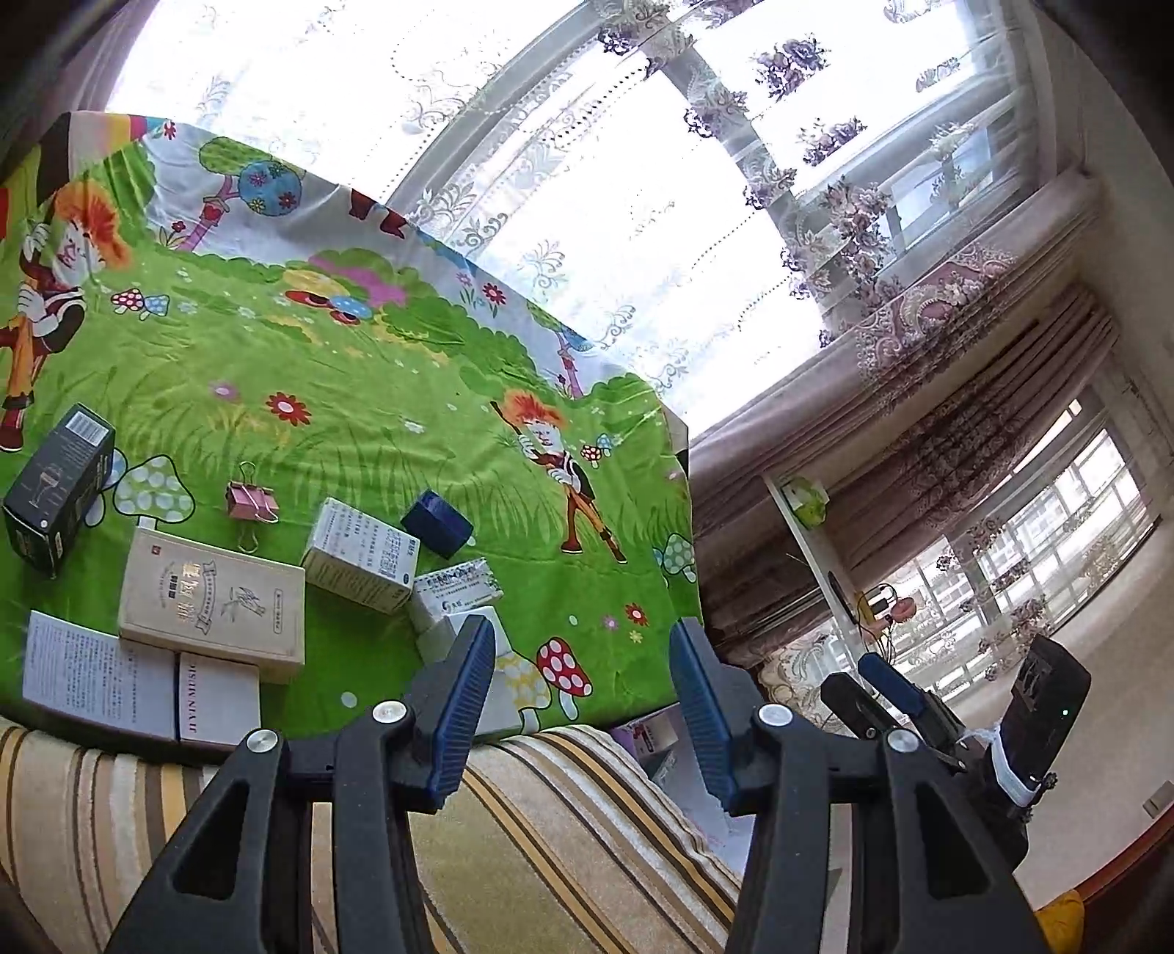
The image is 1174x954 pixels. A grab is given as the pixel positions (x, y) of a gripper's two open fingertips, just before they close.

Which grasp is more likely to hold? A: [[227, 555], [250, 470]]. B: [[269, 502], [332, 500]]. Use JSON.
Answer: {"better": "A", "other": "finger_hits_object"}

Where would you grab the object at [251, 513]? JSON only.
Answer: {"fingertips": [[249, 482], [251, 545]]}

